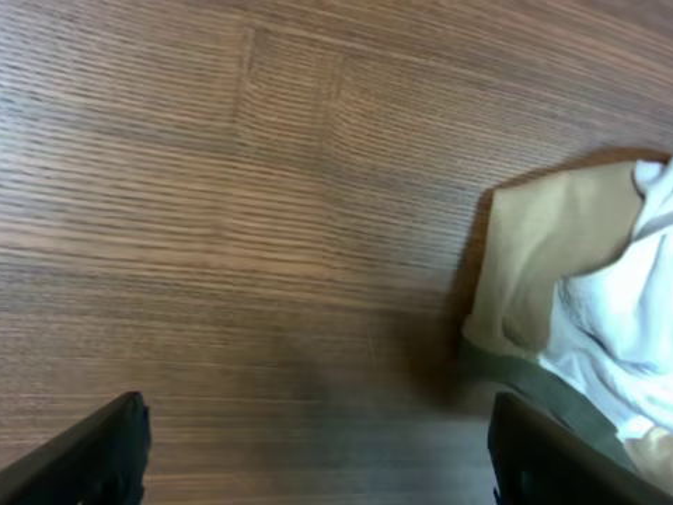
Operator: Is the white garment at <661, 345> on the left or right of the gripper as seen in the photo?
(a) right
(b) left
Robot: (a)
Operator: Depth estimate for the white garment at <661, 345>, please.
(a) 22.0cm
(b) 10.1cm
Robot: (a)
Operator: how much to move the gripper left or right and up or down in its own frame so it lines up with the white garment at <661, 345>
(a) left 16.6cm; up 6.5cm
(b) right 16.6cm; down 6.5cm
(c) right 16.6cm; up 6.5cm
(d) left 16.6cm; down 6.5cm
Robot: (b)
